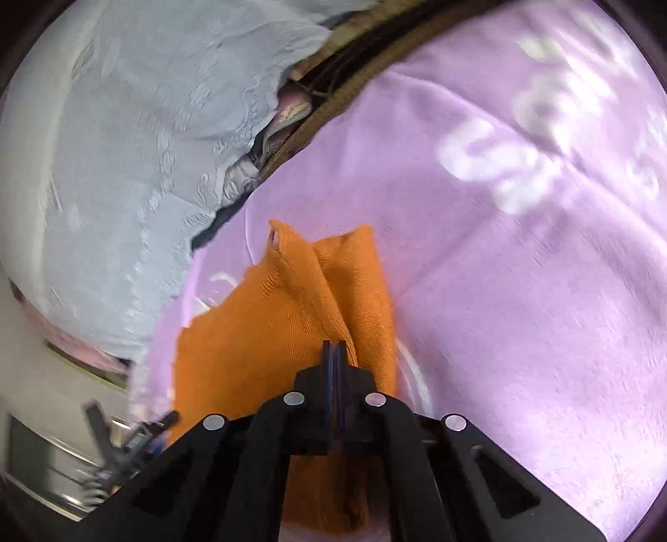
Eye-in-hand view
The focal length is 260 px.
pixel of the lilac cloth ... (x=520, y=292)
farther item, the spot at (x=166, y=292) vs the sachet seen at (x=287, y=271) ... Not found.
